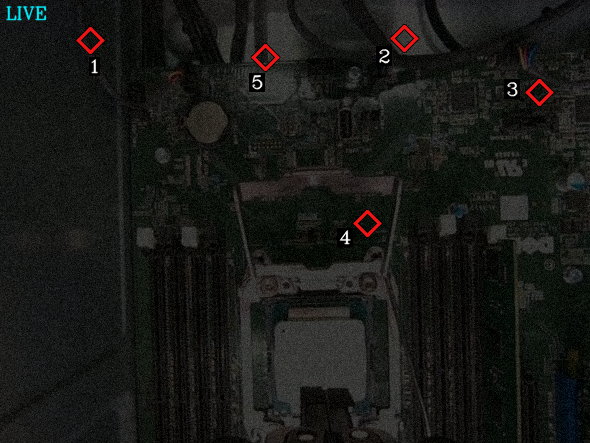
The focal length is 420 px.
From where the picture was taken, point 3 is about two hundred one millimetres away.
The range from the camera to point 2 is two hundred eighteen millimetres.
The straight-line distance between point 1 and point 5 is eighty-six millimetres.
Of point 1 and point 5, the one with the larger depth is point 5.
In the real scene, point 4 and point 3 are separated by one hundred four millimetres, point to point.
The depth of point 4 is two hundred three millimetres.
